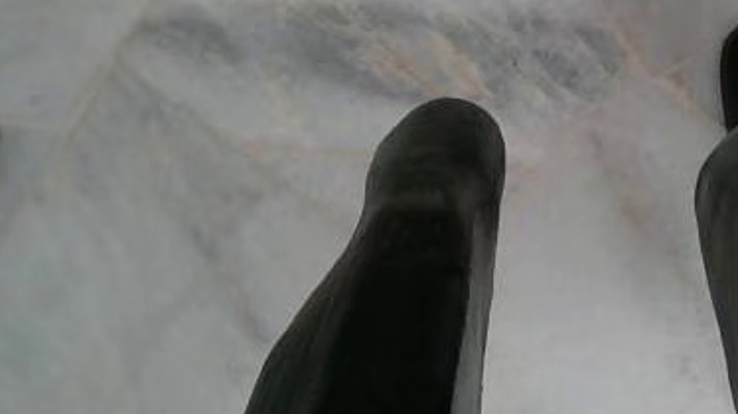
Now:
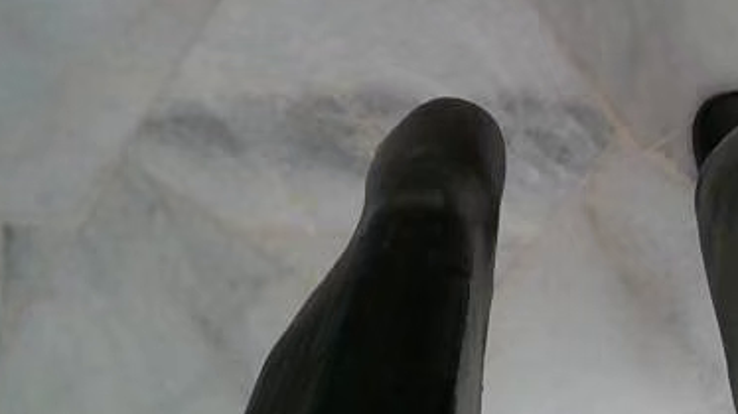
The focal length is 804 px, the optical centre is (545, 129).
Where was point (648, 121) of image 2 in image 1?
[660, 47]
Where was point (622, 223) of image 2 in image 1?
[628, 152]
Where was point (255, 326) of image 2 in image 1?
[248, 240]
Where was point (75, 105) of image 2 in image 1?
[68, 4]
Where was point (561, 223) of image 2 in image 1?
[565, 149]
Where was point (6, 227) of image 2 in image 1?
out of view
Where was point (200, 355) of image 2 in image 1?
[191, 267]
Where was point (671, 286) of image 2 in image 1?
[674, 218]
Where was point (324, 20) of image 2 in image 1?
out of view
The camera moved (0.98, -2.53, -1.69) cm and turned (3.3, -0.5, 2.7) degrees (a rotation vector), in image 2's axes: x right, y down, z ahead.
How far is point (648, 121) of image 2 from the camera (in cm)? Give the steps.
Same point in image 1: (660, 47)
Lens distortion: small
With the camera's turn undone = (660, 47) rotated by (-3.3, 0.5, -2.7) degrees = (664, 88)
Disparity in y = 88 − 121 = -33 px
Pixels from centre = 88 − 129 = -41 px
Depth = (focal length × move down − pixels from centre × move ahead) ÷ disparity = (804 × (-2.53) − (-41) × (-1.69)) ÷ (-33) = (-2034.12 − 69.29) ÷ (-33) = -2103.41 ÷ (-33) = 63.7 cm
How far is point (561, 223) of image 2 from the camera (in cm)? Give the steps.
Same point in image 1: (565, 149)
Lens distortion: small
With the camera's turn undone = (565, 149) rotated by (-3.3, 0.5, -2.7) degrees = (574, 194)
Disparity in y = 194 − 223 = -29 px
Pixels from centre = 194 − 129 = 65 px
Depth = (focal length × move down − pixels from centre × move ahead) ÷ disparity = (804 × (-2.53) − 65 × (-1.69)) ÷ (-29) = (-2034.12 − (-109.85)) ÷ (-29) = -1924.27 ÷ (-29) = 66.4 cm
